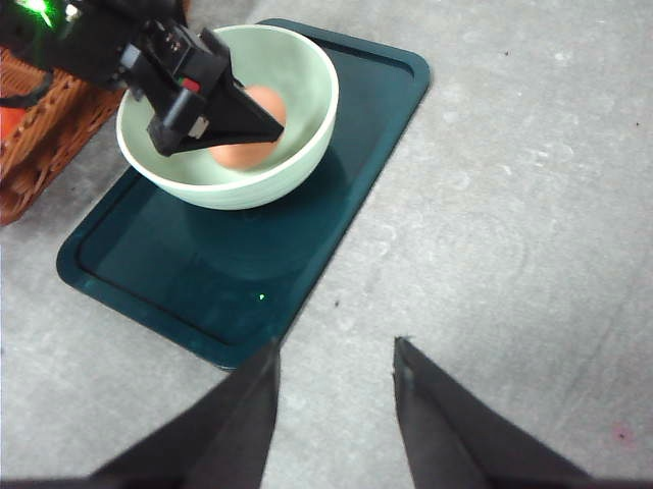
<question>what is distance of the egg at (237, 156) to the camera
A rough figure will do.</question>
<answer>Roughly 30cm.</answer>
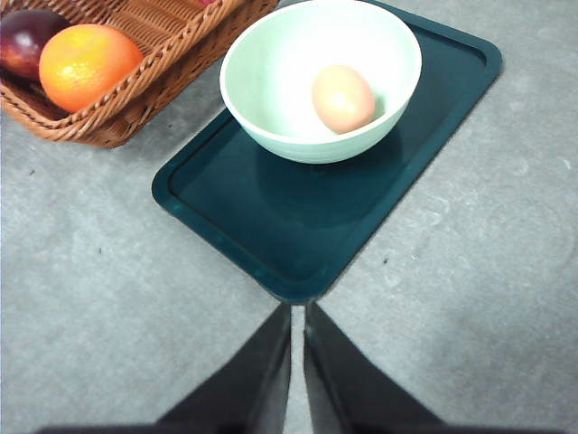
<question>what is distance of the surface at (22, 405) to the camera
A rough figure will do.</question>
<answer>Roughly 25cm.</answer>
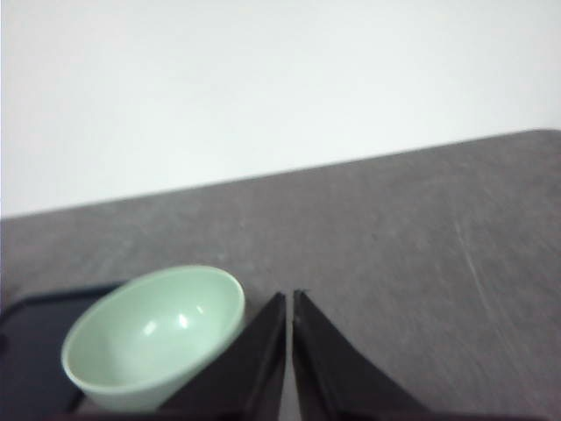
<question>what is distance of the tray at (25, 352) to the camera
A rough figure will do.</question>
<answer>Roughly 38cm.</answer>
